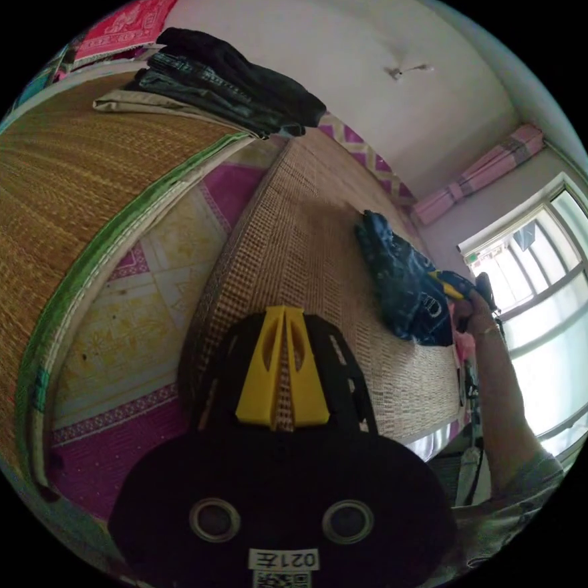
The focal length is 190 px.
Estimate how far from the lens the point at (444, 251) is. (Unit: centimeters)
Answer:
184.3 cm.
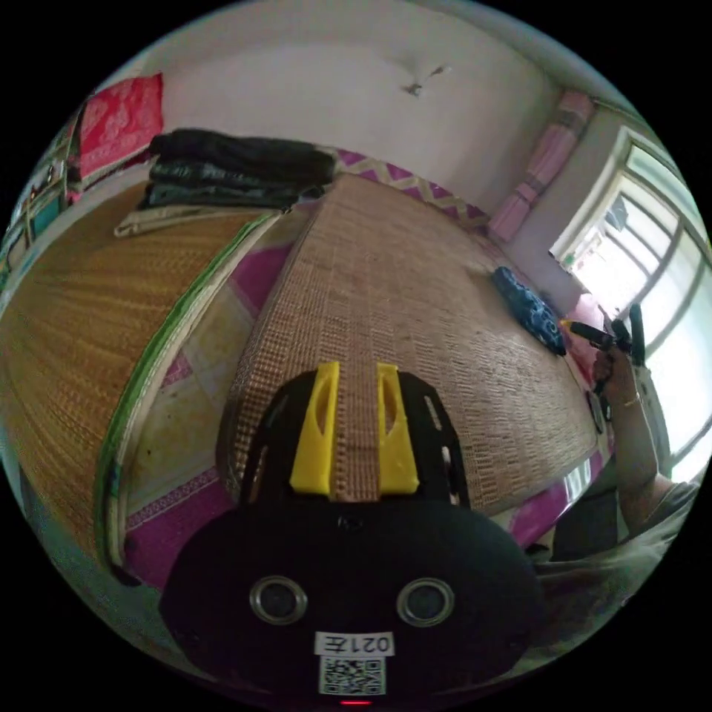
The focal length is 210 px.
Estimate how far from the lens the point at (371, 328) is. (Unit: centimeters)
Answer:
38.3 cm.
